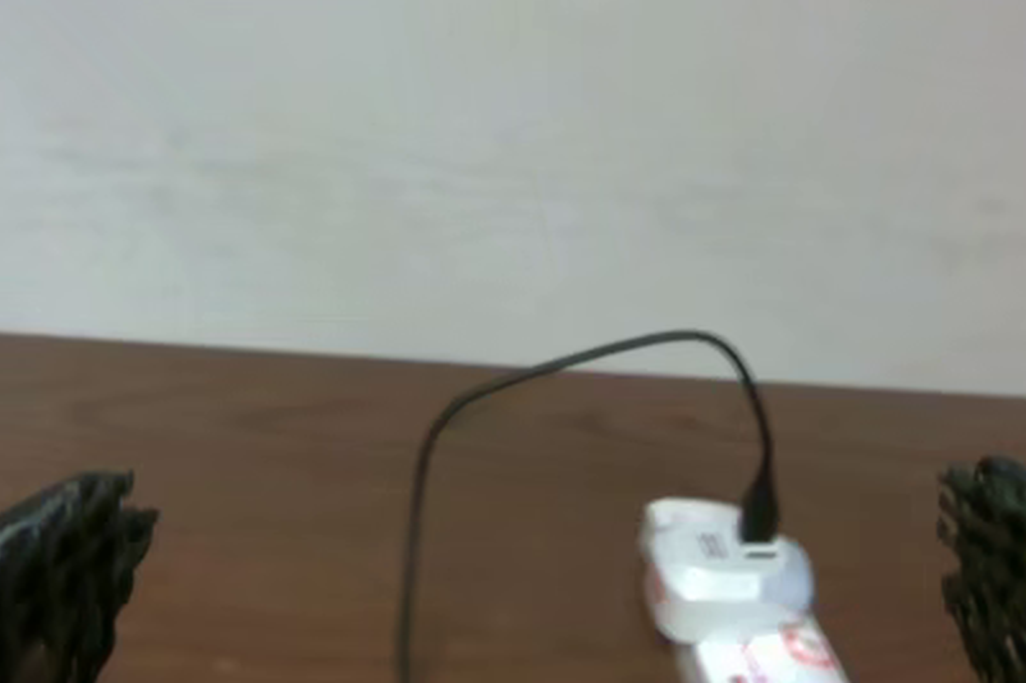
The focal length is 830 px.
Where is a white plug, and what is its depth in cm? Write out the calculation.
Pixel: (727, 587)
Opposite edges: (649, 574), (807, 558)
Size in the image = √((807 - 649)² + (574 - 558)²) = 159 px
Real size ≈ 6.9 cm
Distance from the camera = focal length × real size / size in the image = 830 × 6.9 / 159 = 36.0 cm
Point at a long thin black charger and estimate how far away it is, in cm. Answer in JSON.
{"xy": [763, 512], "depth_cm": 36.3}
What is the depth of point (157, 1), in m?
0.562
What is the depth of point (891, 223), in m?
0.630
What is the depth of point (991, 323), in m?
0.659
